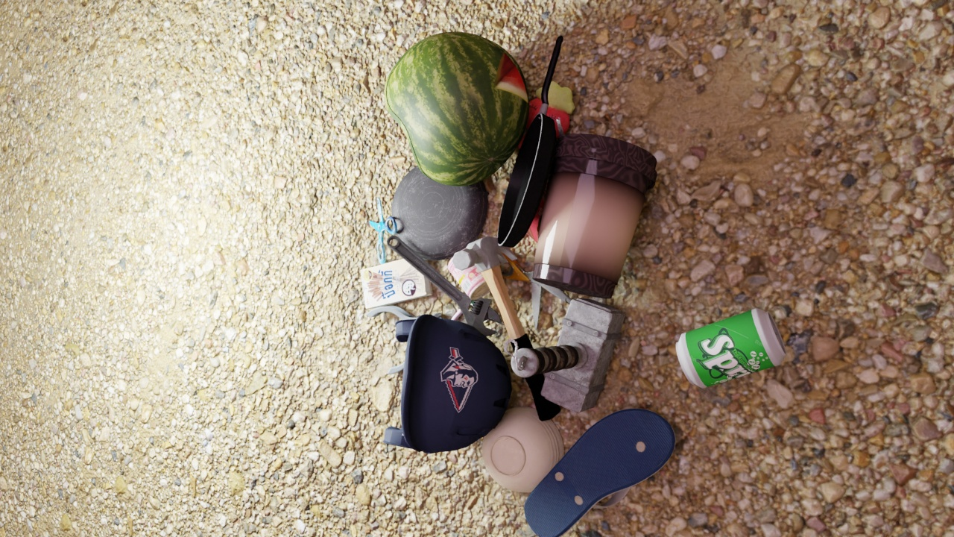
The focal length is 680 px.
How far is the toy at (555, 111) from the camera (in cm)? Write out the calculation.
Opposite edges: (568, 87), (557, 134)
Real span parallel to the image plane ≈ 8.5 cm
Apparent span = √((568 − 557)² + (134 − 87)²) = 48 px
Depth = focal length × real span / apparent span = 680 × 8.5 / 48 = 120.4 cm
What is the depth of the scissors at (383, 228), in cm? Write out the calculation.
Opposite edges: (378, 197), (383, 263)
Real span parallel to the image plane ≈ 13.1 cm
Apparent span = √((383 − 378)² + (263 − 197)²) = 66 px
Depth = focal length × real span / apparent span = 680 × 13.1 / 66 = 135.0 cm
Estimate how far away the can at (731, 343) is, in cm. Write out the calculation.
Opposite edges: (680, 365), (779, 332)
Real span parallel to the image plane ≈ 15.6 cm
Apparent span = √((779 − 680)² + (365 − 332)²) = 104 px
Depth = focal length × real span / apparent span = 680 × 15.6 / 104 = 102.0 cm
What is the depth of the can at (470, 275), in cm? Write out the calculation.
Opposite edges: (453, 257), (479, 298)
Real span parallel to the image plane ≈ 8.9 cm
Apparent span = √((479 − 453)² + (298 − 257)²) = 49 px
Depth = focal length × real span / apparent span = 680 × 8.9 / 49 = 123.5 cm
